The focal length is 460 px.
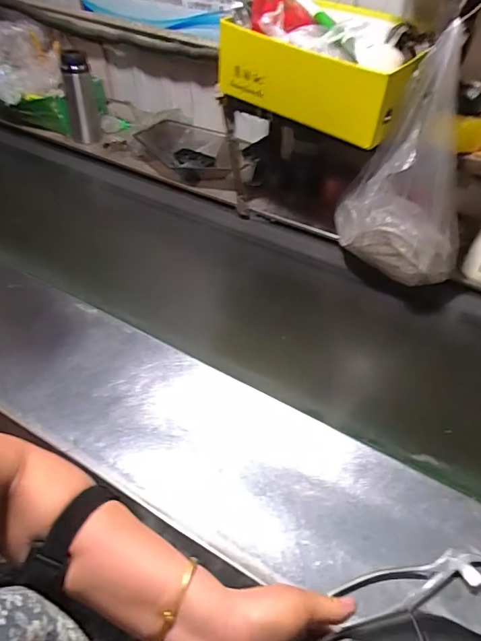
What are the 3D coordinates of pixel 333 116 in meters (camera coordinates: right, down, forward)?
(0.157, -0.343, 0.770)

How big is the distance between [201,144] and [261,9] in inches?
19.51

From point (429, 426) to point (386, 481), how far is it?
144mm

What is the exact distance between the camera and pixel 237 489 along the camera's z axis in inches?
22.71

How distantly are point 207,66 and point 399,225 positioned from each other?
68.3 cm

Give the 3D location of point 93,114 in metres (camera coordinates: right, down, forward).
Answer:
(-0.418, -0.589, 1.306)

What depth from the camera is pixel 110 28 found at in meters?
1.21

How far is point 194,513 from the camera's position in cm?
54.7

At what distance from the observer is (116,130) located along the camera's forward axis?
52.24 inches

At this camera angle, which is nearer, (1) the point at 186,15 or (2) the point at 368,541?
(2) the point at 368,541

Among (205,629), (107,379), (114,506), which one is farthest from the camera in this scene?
(107,379)

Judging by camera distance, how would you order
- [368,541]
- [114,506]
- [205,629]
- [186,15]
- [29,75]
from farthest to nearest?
[29,75]
[186,15]
[368,541]
[114,506]
[205,629]

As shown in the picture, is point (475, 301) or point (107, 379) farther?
point (475, 301)

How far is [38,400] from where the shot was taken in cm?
65.6

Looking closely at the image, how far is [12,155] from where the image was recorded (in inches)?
51.12

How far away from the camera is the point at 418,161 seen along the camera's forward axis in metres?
0.71

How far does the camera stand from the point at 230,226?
1.06m

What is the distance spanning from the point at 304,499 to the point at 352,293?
18.39 inches

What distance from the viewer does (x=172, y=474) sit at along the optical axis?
58.7 cm

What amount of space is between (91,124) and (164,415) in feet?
3.30

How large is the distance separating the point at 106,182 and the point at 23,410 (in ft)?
2.39

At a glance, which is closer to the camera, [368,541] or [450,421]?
[368,541]

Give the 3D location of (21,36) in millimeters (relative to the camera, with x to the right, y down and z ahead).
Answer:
(-622, -805, 1298)
